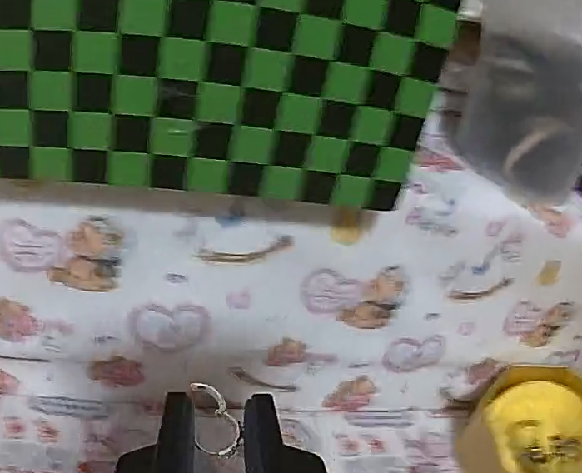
What's the camera's distance to the octagonal gold box near 553,470?
25.3cm.
At what distance from the camera does pixel 232,278 appear?
21.6cm.
What is the depth value of pixel 420,194?
21.9cm.
